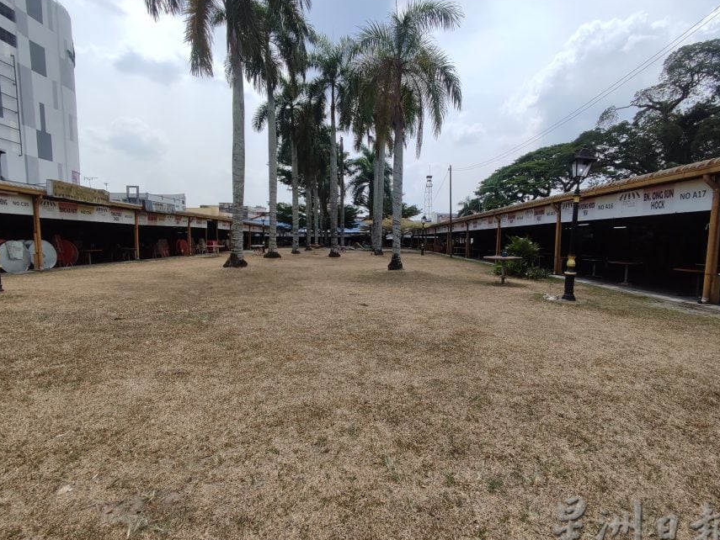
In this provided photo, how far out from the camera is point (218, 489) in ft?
6.19

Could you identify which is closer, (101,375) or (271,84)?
(101,375)

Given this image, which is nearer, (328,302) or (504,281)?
(328,302)

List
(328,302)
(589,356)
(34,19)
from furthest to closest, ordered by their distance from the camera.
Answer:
1. (34,19)
2. (328,302)
3. (589,356)

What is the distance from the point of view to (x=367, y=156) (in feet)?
129

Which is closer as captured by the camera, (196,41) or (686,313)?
(686,313)

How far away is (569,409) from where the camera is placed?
2753 mm

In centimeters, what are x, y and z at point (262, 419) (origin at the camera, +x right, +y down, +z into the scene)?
(-71, 110, 259)

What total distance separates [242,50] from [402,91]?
19.8ft

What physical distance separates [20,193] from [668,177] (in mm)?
17969

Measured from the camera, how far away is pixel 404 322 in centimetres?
547

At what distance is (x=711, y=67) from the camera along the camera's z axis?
23.6m

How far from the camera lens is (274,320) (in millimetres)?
5498

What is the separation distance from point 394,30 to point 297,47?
6.58 m

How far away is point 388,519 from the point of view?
5.56ft

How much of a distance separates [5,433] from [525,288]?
9.67 m

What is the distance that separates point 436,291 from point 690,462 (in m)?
6.57

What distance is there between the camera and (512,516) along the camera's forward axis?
5.62 ft

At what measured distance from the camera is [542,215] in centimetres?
1352

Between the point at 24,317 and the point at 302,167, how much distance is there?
22858 mm

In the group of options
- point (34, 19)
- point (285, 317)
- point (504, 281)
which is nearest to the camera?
point (285, 317)

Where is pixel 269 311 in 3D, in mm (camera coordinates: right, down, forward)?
(-1553, 727, 6151)

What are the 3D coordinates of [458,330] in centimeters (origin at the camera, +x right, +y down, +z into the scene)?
(143, 87, 504)
